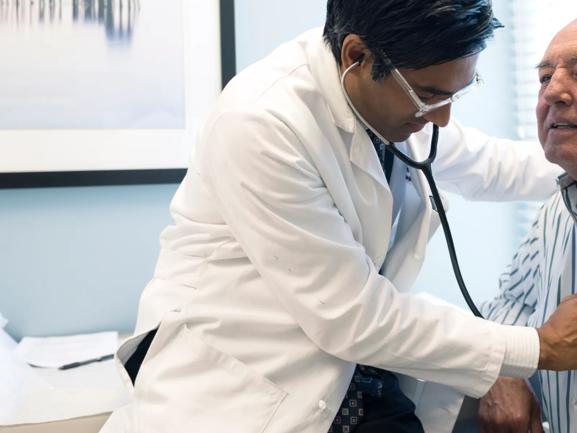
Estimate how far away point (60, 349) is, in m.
1.615
